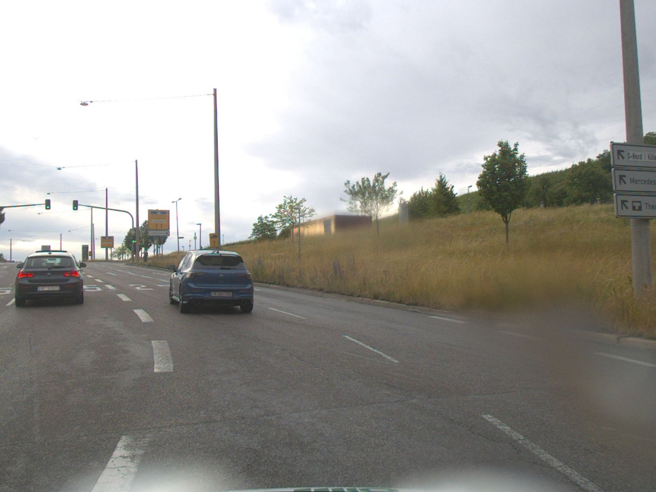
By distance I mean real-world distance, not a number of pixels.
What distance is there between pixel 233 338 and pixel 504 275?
11390 millimetres

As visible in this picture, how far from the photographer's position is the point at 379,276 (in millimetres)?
22560

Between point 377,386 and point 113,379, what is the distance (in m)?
3.13

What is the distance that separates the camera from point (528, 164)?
1312 inches

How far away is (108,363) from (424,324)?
7.32m

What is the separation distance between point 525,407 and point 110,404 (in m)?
4.06

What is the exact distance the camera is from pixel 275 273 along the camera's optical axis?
3021cm

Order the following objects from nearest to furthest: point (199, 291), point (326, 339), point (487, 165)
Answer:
1. point (326, 339)
2. point (199, 291)
3. point (487, 165)

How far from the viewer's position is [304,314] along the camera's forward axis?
1551 cm

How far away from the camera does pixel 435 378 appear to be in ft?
25.6

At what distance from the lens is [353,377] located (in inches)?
306

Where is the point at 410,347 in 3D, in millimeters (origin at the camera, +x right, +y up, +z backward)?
(1273, -1507, -10331)

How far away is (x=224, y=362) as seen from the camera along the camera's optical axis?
29.0 ft

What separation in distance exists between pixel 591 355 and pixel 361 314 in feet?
21.9

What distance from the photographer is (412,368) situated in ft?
27.8

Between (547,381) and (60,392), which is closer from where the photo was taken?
(60,392)

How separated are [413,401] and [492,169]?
28460 millimetres

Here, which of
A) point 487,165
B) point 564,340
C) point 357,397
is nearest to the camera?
point 357,397

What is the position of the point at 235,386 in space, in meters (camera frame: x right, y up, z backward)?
(-1.01, -1.46, -7.23)

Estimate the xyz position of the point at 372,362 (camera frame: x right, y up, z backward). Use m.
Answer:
(0.59, -1.48, -8.82)

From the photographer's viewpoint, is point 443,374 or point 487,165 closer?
point 443,374

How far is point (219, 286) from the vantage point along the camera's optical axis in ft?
48.5

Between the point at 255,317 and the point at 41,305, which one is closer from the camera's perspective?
the point at 255,317
